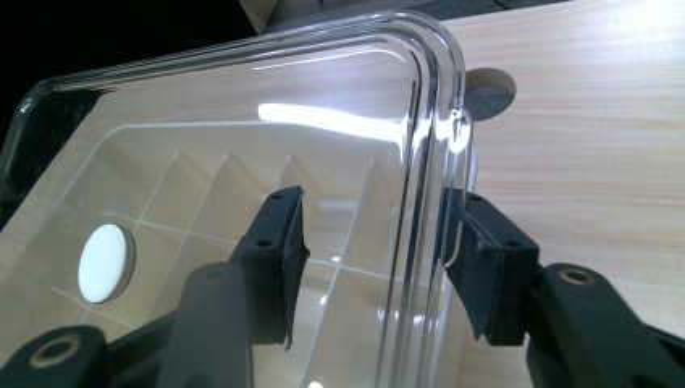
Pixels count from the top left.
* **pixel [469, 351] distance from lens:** 17.4 centimeters
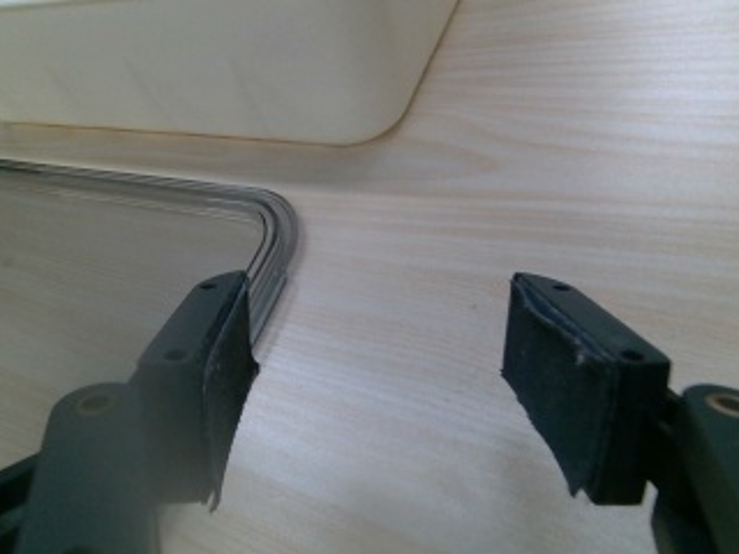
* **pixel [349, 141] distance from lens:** 21.2 centimeters
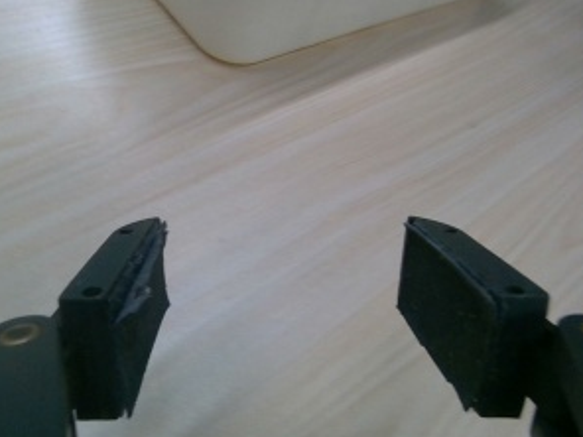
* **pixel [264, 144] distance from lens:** 20.9 centimeters
